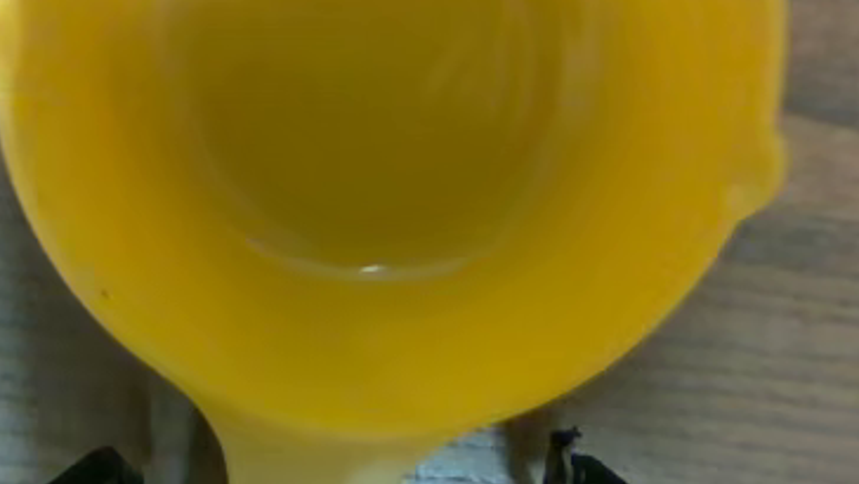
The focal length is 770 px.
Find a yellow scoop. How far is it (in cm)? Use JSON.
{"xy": [374, 36], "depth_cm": 9.1}
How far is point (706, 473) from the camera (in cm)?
10.8
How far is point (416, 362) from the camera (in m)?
0.083
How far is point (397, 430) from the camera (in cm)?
7.5
